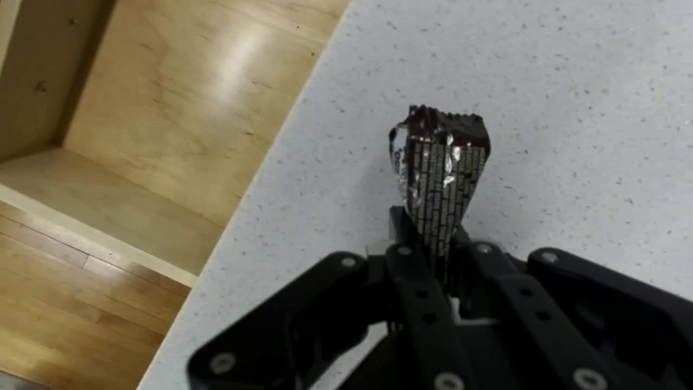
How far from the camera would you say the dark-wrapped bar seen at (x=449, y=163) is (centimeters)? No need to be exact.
13cm
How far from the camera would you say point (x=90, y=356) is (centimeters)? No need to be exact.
133cm
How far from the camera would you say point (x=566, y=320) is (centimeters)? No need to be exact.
9cm
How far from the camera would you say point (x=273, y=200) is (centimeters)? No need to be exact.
24cm
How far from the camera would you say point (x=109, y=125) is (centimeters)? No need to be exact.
37cm
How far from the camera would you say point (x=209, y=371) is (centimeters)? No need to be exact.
8cm
